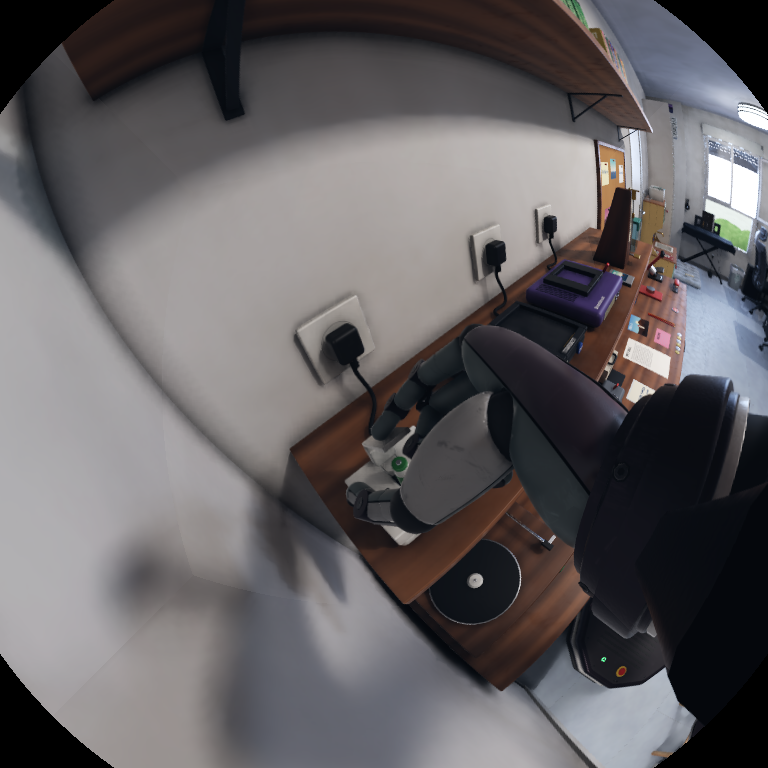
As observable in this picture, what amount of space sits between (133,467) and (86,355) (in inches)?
3.41

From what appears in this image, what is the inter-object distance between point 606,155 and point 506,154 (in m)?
0.901

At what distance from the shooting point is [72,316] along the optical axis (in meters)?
0.108

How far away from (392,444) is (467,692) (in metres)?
0.486

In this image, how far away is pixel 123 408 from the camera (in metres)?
0.140

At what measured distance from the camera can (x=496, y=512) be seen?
0.238 m

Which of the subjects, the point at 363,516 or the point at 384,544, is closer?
the point at 363,516

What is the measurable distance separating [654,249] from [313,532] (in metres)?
3.759

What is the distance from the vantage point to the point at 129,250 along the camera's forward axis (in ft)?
0.515

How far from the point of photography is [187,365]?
0.787 feet

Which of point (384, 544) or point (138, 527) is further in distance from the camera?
point (384, 544)

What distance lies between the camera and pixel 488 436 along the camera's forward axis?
3.07 inches

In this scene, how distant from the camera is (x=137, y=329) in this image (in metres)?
0.192

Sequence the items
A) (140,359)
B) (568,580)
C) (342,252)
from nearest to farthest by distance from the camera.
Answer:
(140,359)
(342,252)
(568,580)

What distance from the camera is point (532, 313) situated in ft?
1.306

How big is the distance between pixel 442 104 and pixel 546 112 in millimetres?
400

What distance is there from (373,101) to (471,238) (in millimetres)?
257

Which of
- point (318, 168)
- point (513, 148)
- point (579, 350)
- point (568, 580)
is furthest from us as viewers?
point (568, 580)

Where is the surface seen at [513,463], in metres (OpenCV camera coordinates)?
(0.036, 0.022, 0.072)

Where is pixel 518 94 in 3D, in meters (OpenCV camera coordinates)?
(0.266, -0.574, 0.300)

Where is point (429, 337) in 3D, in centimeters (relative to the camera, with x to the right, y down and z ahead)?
(7.3, -7.4, 44.3)

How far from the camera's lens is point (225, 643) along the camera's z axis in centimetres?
8.1
